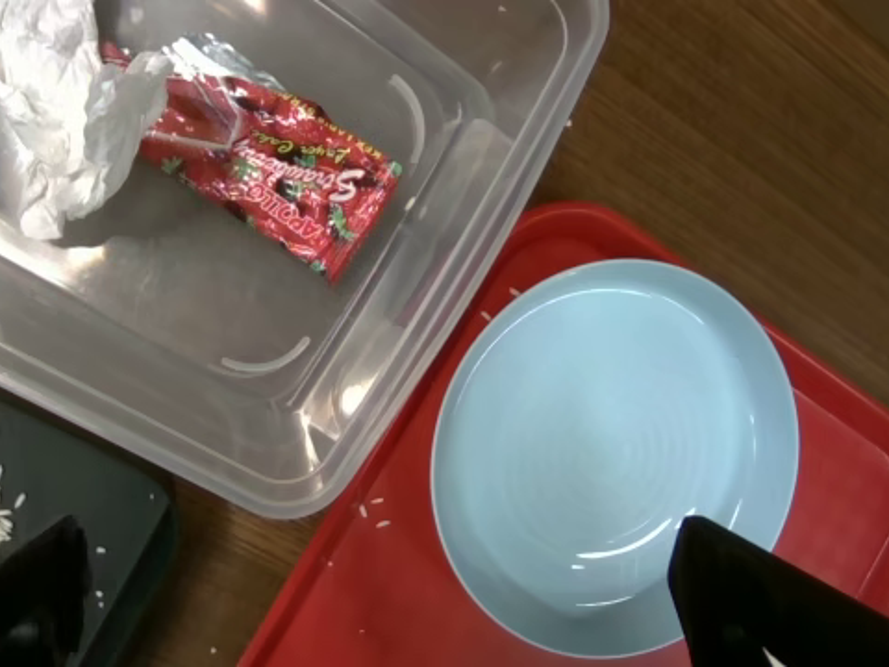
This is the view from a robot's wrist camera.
Q1. How far in front of the end effector tip, along its axis, is the red tray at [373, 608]?
A1. 12.2 centimetres

Q2. Would the gripper have to move left or right to meet the light blue plate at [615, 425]?
A2. Right

Q3. How does the arm need to move the fingertips, in the gripper frame, to reach the red wrapper?
A3. Left 5.5 centimetres / up 3.8 centimetres / forward 17.2 centimetres

Q4. Along the approach direction, how far must the gripper still advance to reach the light blue plate?
A4. 17.4 centimetres

Q5. L/R offset to the red tray from the tips?
A5. Left 0.5 centimetres

Q6. In the eye-in-hand camera, how far vertically is the red tray from the gripper's approach line?
A6. Down 16.3 centimetres

